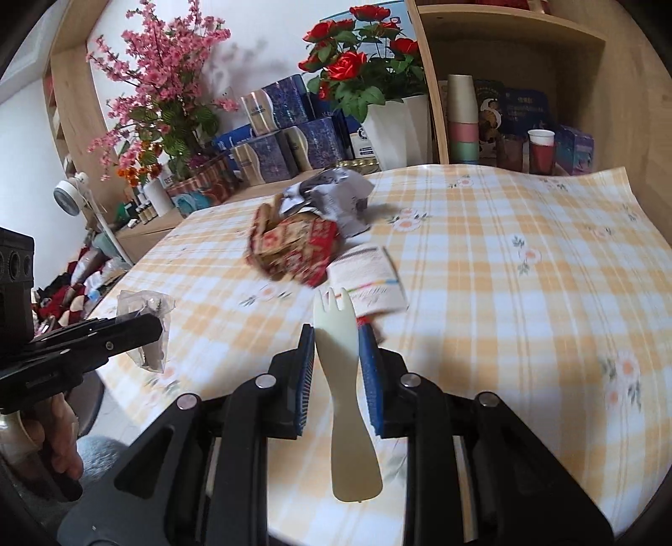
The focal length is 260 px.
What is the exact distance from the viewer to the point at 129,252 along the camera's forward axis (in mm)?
1320

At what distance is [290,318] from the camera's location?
0.884ft

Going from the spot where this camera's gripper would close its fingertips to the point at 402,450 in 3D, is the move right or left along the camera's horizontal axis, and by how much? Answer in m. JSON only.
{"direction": "right", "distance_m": 0.043}

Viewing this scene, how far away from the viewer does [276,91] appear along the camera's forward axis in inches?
25.11

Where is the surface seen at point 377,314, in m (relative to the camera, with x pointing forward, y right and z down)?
(0.244, 0.039, 0.043)

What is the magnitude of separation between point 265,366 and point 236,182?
0.873 m

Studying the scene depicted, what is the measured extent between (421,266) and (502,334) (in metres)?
0.122

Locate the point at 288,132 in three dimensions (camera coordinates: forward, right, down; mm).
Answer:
(738, -154, -438)

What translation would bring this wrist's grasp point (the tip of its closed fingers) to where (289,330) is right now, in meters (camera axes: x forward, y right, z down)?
(0.126, -0.049, 0.026)

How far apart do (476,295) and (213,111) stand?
46.47 inches

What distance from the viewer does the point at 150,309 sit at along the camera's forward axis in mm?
136

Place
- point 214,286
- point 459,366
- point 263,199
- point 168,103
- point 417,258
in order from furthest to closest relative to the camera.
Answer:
point 168,103 > point 263,199 > point 214,286 > point 417,258 > point 459,366

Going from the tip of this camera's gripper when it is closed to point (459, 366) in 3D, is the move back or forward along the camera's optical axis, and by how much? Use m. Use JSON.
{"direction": "forward", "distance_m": 0.047}

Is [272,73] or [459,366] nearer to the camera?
[459,366]

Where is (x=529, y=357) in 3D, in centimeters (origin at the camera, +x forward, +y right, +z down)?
(15.8, 15.7, 7.2)

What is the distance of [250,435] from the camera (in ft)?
0.182

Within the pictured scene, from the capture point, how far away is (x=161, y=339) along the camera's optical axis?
0.138 metres

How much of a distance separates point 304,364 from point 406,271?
0.213 metres

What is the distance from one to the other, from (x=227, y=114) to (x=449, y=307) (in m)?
1.167

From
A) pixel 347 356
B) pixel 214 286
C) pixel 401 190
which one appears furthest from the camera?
pixel 401 190

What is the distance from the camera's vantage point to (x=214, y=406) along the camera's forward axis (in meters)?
0.069

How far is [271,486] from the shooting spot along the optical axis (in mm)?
134

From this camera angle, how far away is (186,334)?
29.0 cm

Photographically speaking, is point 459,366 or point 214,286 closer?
point 459,366

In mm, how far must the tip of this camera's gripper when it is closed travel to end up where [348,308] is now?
19

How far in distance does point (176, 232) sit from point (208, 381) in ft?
1.913
